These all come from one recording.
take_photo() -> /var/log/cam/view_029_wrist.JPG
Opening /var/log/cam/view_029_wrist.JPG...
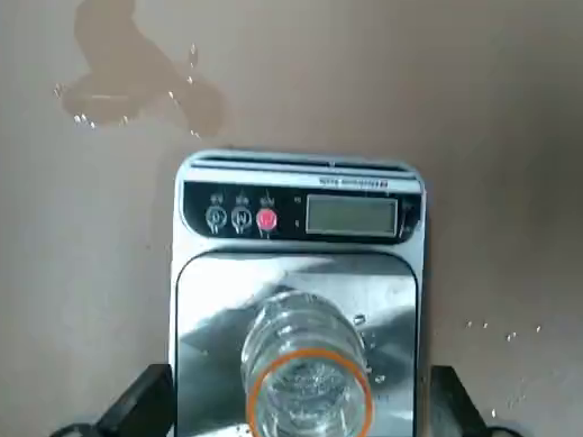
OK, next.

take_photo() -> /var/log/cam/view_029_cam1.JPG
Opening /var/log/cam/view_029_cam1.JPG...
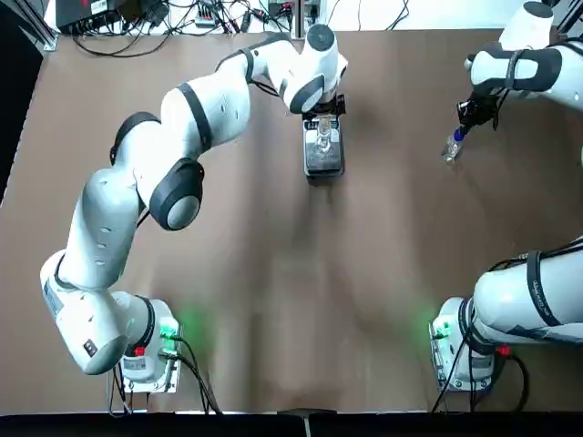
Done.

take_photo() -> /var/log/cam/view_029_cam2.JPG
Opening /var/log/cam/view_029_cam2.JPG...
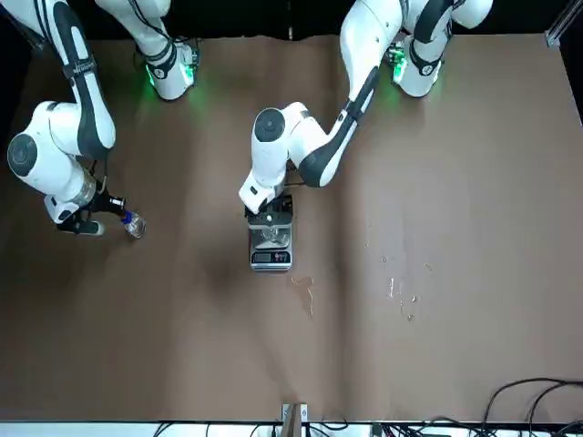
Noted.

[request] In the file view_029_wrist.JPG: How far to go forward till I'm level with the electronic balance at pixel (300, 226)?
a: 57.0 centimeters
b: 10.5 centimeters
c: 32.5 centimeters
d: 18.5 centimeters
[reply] b
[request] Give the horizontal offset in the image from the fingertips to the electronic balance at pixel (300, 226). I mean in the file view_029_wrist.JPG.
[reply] 0.9 centimeters to the left
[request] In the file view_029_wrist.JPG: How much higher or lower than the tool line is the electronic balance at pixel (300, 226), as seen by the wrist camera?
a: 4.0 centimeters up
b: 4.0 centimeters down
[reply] a
